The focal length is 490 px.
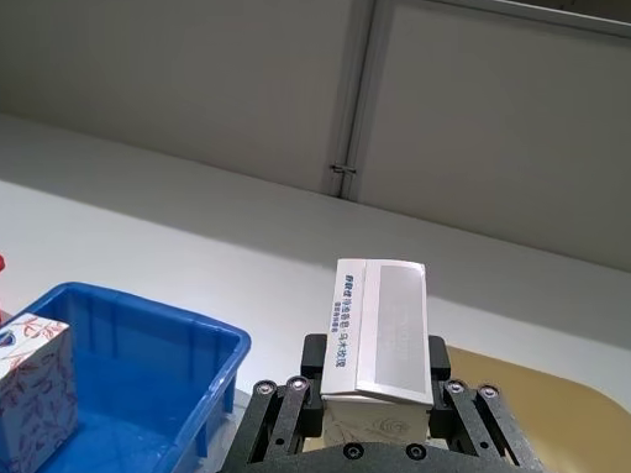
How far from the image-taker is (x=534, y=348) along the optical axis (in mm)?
558

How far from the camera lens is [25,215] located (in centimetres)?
68.8

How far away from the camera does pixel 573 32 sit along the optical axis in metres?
0.618

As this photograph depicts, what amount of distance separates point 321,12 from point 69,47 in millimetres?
465

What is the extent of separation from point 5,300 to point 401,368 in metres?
0.539

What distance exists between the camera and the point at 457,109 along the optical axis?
717mm

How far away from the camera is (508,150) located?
0.724m

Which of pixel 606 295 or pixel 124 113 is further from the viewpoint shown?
pixel 124 113

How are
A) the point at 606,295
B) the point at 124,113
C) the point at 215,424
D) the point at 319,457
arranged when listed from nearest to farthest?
the point at 319,457, the point at 215,424, the point at 606,295, the point at 124,113

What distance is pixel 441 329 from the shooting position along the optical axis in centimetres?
56.6

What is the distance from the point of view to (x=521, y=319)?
0.604 m

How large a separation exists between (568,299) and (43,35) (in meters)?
0.961

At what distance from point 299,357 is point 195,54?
0.545 metres

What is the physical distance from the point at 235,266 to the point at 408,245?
25.9cm

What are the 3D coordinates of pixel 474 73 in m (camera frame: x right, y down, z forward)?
(0.231, -0.237, 0.685)

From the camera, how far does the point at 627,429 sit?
0.368m

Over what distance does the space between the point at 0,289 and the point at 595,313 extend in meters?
0.732

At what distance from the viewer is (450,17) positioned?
658 mm

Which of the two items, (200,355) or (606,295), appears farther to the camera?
(606,295)

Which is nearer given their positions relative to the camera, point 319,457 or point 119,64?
point 319,457

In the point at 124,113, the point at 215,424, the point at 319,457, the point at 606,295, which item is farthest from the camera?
the point at 124,113

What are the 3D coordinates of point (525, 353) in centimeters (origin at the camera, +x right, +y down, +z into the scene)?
(24.3, 13.6, 54.9)

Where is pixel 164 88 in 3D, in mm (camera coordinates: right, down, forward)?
(-259, -256, 846)
